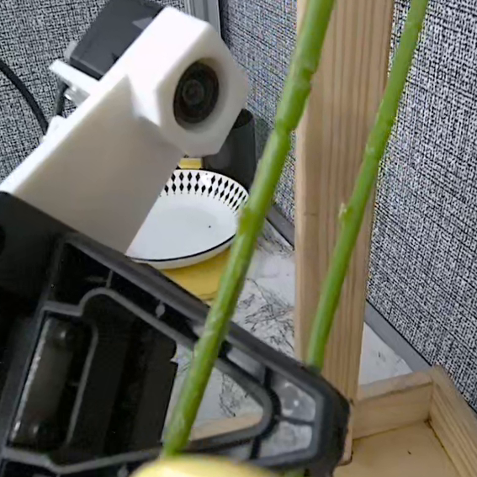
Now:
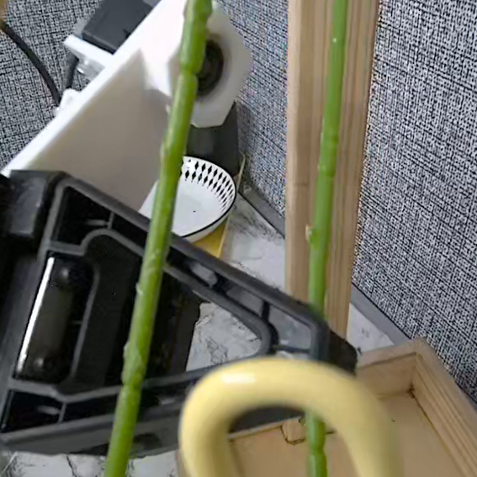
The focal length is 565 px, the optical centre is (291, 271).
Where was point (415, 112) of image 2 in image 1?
[435, 130]
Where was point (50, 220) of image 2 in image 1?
moved
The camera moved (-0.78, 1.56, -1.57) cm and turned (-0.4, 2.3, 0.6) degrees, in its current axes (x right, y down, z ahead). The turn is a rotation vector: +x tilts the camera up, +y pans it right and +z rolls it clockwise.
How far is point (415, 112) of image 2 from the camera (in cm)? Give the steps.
Same point in image 1: (435, 130)
Lens distortion: small, but non-square pixels can throw off triangulation
Estimated depth ≈ 52.4 cm
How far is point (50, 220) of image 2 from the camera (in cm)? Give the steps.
Same point in image 1: it moved, so can't triangulate
Estimated depth ≈ 16.4 cm
